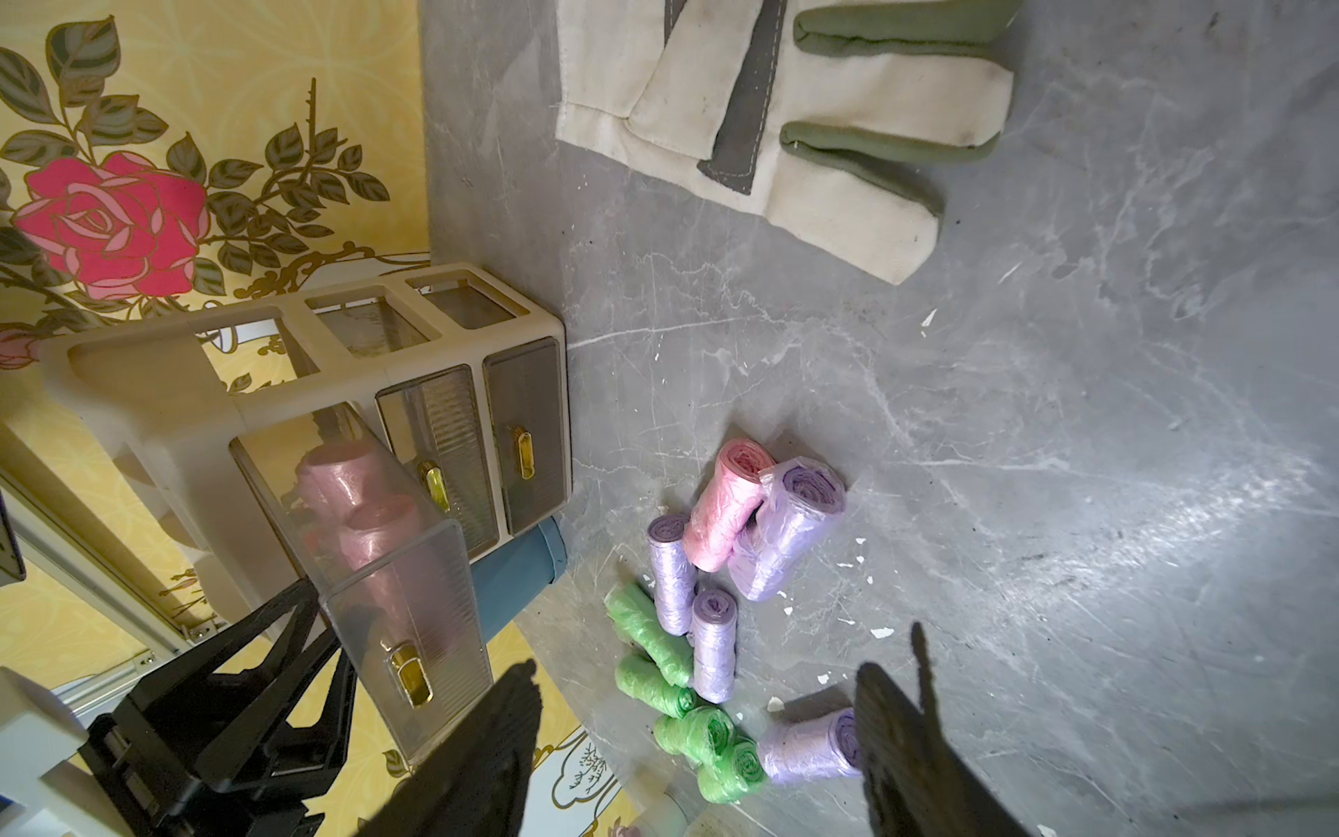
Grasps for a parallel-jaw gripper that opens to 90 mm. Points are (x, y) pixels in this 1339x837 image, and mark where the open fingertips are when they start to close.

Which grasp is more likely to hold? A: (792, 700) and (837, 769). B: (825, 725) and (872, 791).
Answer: A

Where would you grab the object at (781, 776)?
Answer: [[771, 705], [864, 760]]

